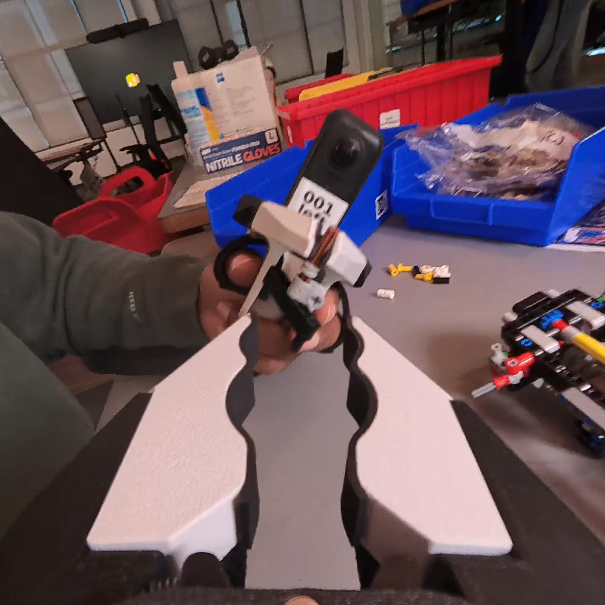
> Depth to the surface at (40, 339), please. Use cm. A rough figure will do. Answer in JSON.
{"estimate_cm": 35}
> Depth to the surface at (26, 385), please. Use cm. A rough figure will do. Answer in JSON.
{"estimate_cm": 27}
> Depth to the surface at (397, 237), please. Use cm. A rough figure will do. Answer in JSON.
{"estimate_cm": 54}
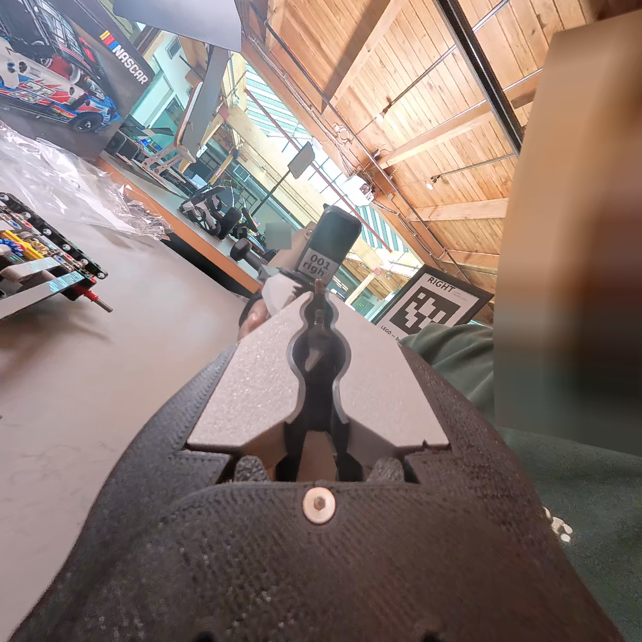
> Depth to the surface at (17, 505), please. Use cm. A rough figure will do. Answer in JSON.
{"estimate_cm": 12}
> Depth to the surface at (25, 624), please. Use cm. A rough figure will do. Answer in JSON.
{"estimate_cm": 4}
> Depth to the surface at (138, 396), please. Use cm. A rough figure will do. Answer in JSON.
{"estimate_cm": 21}
